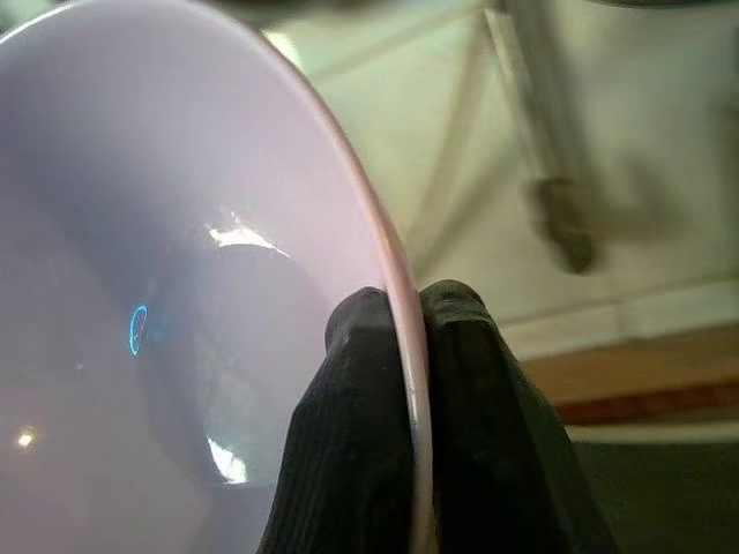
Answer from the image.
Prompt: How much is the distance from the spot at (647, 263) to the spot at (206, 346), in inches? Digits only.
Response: 13.3

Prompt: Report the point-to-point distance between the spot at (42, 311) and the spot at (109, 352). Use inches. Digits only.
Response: 0.9

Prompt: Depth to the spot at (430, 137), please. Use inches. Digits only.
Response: 14.0

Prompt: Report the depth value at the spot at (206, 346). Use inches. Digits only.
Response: 5.2

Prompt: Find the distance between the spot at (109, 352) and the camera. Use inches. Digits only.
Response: 5.5

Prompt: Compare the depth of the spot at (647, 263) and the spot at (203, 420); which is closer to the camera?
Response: spot at (203, 420)

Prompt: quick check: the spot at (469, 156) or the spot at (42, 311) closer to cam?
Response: spot at (42, 311)

